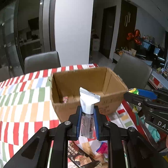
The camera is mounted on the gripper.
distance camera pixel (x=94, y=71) 318 millimeters
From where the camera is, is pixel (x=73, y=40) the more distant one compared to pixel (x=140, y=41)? no
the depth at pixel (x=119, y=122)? 284 millimeters
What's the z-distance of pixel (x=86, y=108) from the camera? 109 millimeters
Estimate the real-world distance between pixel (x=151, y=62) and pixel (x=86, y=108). 3695 millimeters
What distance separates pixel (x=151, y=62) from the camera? 2326 millimeters
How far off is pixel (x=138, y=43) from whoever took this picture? 1763 millimeters
